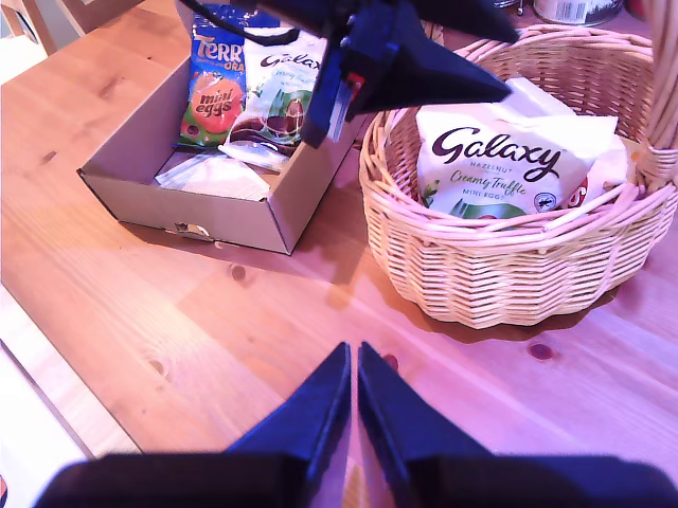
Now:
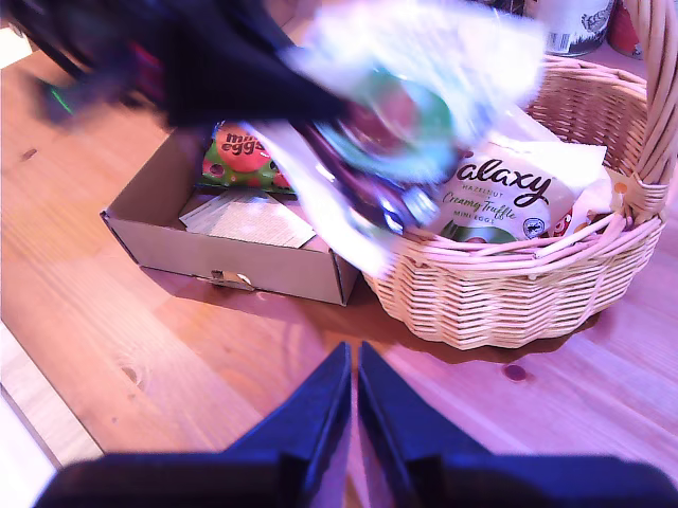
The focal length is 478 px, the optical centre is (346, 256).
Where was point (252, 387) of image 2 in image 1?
[277, 376]
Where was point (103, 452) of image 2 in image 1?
[136, 445]
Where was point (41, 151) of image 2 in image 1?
[61, 153]
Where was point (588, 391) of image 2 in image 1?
[616, 367]
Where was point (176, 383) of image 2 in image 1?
[203, 374]
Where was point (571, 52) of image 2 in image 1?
[588, 22]
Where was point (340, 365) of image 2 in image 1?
on the gripper
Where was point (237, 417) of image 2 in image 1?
[264, 405]
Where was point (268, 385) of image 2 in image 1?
[292, 373]
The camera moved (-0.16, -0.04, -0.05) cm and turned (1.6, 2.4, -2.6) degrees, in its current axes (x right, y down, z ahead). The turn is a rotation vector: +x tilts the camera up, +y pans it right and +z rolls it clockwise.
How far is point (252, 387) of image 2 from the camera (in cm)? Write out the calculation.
Match in image 1: (277, 376)
Lens distortion: small
With the camera's turn undone = (277, 376) rotated by (-1.6, -2.4, 2.6) degrees = (250, 387)
Shift in x = 250 - 252 = -2 px, too small to triangulate
Depth by eye: about 34.4 cm
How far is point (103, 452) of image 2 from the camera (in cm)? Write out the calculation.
Match in image 1: (136, 445)
Lens distortion: small
With the camera's turn undone = (136, 445) rotated by (-1.6, -2.4, 2.6) degrees = (100, 454)
Shift in x = 100 - 103 = -3 px, too small to triangulate
Depth by eye: about 32.5 cm
